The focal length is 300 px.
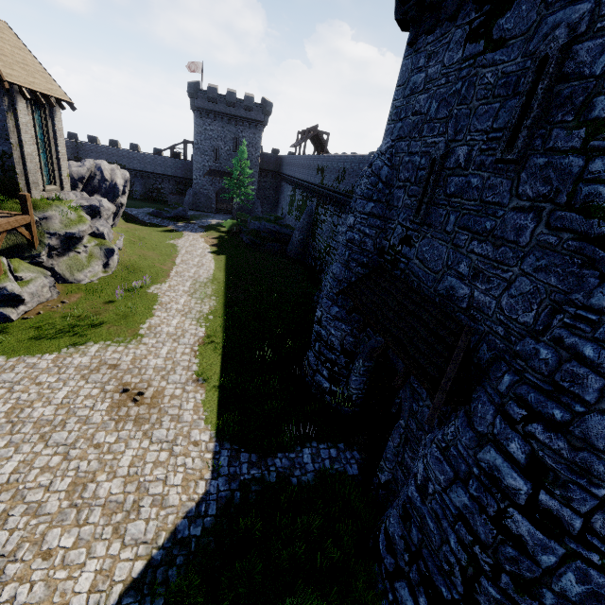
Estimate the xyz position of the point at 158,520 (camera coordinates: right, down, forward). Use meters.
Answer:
(-3.65, 5.51, 7.65)

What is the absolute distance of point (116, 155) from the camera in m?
46.3

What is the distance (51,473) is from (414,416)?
9.88 meters

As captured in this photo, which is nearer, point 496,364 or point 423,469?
point 496,364

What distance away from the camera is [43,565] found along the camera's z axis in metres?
6.40

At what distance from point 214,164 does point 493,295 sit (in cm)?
4917

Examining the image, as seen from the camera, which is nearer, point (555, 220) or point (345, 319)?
point (555, 220)

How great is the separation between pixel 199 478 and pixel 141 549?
2.05 metres

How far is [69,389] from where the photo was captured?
10.7 metres

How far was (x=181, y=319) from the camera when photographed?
16531mm

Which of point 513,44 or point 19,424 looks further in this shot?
point 19,424

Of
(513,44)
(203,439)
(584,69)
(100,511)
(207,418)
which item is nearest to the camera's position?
(584,69)

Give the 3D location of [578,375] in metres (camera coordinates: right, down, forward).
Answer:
(3.95, 1.05, 4.33)

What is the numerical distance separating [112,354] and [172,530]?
26.3ft

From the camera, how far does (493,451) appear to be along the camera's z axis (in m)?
5.14

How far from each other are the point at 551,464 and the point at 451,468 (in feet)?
6.28

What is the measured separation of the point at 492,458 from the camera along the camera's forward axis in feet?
16.8

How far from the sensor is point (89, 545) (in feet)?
22.6

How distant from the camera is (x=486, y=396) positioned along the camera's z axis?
574cm

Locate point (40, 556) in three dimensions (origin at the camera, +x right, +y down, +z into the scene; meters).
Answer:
(-5.66, 5.47, 6.52)

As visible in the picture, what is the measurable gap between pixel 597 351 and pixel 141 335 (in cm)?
1568

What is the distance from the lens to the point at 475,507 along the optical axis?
5262 millimetres

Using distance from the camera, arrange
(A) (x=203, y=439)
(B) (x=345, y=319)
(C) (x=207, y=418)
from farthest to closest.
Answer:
(B) (x=345, y=319) > (C) (x=207, y=418) > (A) (x=203, y=439)
